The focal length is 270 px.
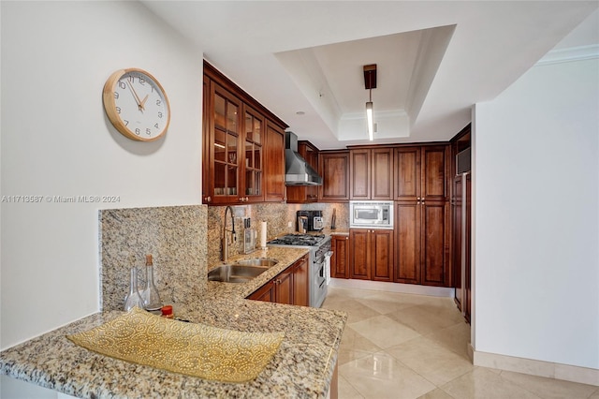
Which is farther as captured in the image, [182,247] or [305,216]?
[305,216]

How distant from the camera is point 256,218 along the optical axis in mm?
3365

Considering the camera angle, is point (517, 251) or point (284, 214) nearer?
point (517, 251)

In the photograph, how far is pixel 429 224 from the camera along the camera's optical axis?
4.34m

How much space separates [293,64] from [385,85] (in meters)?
1.45

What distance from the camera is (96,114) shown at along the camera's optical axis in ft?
3.57

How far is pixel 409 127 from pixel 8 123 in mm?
4081

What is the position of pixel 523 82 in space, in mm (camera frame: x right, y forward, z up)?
(1946, 2322, 1012)

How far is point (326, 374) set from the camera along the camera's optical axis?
75 centimetres

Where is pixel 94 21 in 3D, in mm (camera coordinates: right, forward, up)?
(-828, 1078, 719)

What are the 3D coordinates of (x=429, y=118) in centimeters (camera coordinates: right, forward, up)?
(145, 300, 91)

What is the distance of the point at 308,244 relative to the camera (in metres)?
3.25

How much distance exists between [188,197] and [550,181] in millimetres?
2874

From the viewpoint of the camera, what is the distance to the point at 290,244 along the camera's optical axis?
323cm

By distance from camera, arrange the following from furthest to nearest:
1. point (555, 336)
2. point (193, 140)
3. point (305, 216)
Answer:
point (305, 216) > point (555, 336) > point (193, 140)

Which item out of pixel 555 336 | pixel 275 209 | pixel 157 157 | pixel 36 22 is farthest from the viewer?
pixel 275 209

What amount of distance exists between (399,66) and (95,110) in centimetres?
261

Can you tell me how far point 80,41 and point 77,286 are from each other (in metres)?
0.94

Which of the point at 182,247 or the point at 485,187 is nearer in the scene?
the point at 182,247

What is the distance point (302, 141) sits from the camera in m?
4.23

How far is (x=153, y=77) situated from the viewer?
1.34m

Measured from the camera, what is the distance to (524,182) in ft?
7.65

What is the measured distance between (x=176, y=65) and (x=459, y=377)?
124 inches
